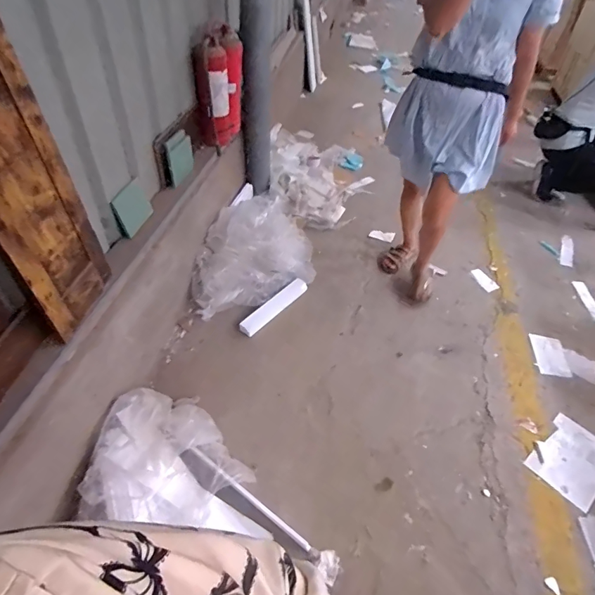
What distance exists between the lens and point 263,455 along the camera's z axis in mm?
1390

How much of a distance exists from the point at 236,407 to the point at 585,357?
147.3 centimetres

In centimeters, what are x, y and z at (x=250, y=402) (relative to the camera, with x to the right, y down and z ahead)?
(-18.2, 40.3, 155.6)

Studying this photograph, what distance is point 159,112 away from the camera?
1.422 m

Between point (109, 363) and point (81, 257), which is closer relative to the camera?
point (81, 257)

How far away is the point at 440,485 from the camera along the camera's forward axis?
1.324 metres

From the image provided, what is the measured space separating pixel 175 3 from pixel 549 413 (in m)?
1.950

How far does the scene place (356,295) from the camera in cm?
193.4

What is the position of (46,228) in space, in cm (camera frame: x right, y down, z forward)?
(-61.2, -16.7, 99.0)

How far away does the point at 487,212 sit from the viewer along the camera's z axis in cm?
241.2

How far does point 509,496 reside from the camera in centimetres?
130.8

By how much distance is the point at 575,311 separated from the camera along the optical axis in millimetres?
1834

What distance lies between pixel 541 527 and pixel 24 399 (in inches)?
60.36

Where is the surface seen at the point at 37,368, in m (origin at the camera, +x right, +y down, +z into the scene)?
(-0.660, 0.180, 1.030)

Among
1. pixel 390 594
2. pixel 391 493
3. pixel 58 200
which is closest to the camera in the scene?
pixel 58 200

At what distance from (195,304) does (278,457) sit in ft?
2.571

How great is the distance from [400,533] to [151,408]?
2.860 ft

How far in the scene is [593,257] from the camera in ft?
7.096

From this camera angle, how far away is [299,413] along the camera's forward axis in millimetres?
1487

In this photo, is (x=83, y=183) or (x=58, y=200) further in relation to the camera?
(x=83, y=183)

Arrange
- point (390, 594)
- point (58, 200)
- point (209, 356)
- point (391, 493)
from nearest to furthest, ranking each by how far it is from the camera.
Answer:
point (58, 200), point (390, 594), point (391, 493), point (209, 356)

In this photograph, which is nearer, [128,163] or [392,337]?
[128,163]

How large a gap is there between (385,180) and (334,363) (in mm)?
1538
